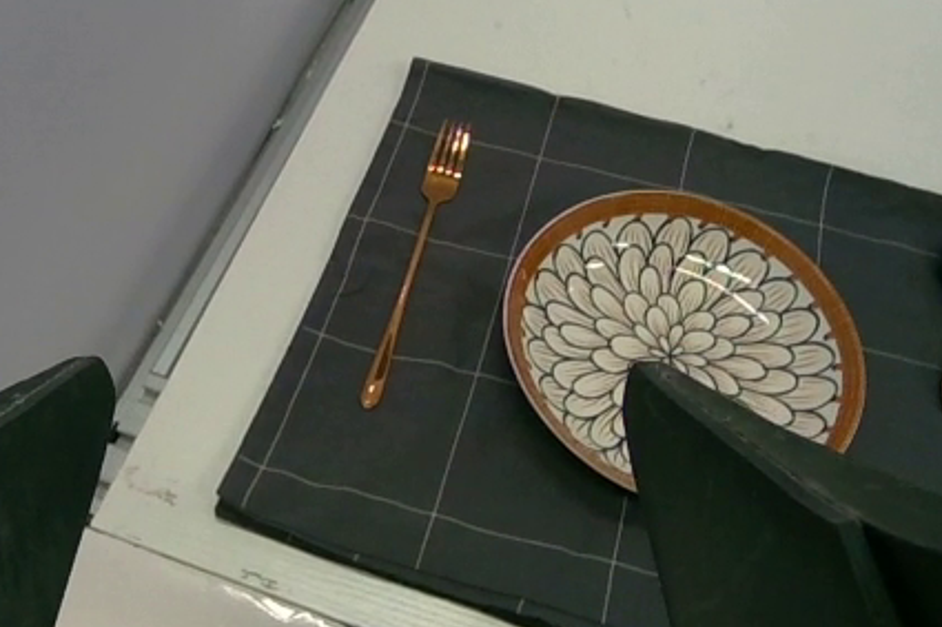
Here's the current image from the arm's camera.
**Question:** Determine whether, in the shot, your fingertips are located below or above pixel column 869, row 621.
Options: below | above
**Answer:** above

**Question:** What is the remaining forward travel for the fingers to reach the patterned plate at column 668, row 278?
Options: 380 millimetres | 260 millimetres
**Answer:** 260 millimetres

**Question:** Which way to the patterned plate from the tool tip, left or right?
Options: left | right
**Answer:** right

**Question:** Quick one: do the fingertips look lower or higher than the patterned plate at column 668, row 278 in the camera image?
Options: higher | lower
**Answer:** lower

